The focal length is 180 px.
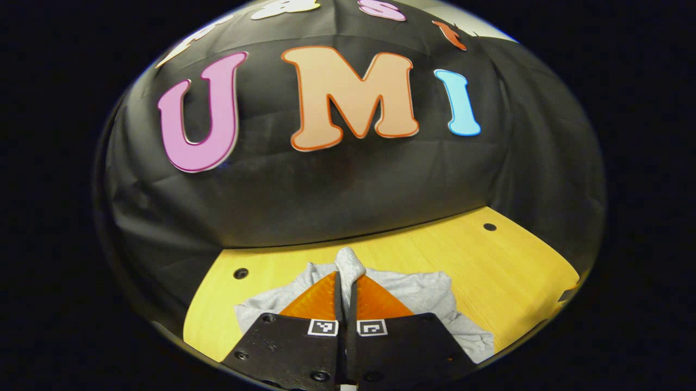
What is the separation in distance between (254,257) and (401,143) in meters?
0.578

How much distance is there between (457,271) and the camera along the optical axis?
34.8cm

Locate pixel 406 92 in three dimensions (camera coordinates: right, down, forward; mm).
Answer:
(158, -322, 367)

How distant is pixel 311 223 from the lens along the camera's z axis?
0.470 metres

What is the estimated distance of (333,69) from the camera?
298 millimetres

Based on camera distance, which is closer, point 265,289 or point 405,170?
point 265,289

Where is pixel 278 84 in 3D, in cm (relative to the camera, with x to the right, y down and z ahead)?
(-15.7, -29.0, 28.7)

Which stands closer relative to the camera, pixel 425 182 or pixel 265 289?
pixel 265 289

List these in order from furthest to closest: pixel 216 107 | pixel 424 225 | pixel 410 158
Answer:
pixel 424 225
pixel 410 158
pixel 216 107

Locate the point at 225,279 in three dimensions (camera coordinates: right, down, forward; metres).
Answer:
(-0.358, 0.270, 0.362)

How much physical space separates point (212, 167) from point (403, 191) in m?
0.525

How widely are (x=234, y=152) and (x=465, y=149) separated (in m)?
0.669

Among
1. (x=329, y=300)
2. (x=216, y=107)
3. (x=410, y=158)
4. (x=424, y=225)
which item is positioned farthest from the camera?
(x=424, y=225)

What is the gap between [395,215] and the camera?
1.701 feet

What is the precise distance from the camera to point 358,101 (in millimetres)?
353

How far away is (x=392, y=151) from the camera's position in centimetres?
43.4

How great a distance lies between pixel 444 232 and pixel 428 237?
0.227ft

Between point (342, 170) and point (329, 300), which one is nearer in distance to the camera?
point (329, 300)

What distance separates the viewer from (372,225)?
0.515 metres

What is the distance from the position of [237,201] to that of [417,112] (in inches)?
21.93

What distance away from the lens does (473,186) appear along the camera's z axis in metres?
0.535

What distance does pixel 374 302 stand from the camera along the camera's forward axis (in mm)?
89

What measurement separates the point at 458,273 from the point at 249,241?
23.68 inches
